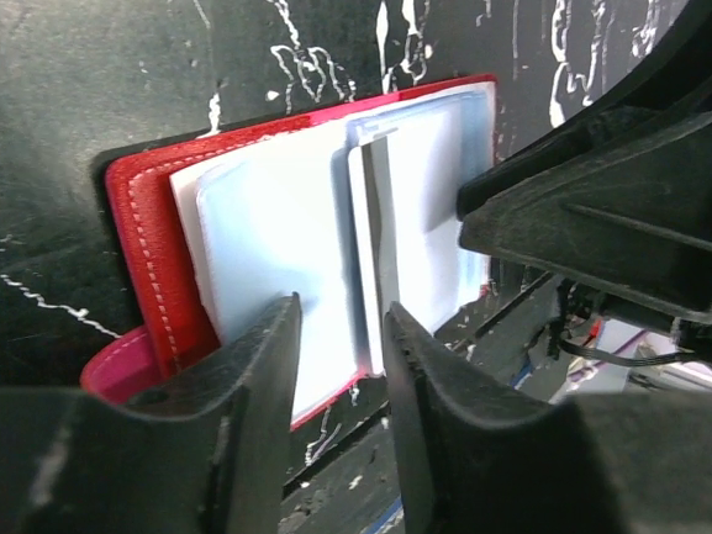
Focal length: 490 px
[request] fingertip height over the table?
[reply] 17 millimetres.
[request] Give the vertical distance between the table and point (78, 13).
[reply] 0 millimetres.
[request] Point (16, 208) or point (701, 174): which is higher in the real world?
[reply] Point (701, 174).
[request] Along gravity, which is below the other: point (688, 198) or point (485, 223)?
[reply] Point (485, 223).
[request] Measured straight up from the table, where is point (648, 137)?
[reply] 75 millimetres.
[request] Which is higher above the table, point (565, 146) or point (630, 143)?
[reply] Point (630, 143).
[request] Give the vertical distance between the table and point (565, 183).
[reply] 56 millimetres.
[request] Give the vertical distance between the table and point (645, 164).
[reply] 75 millimetres.
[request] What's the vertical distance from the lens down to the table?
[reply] 110 millimetres.
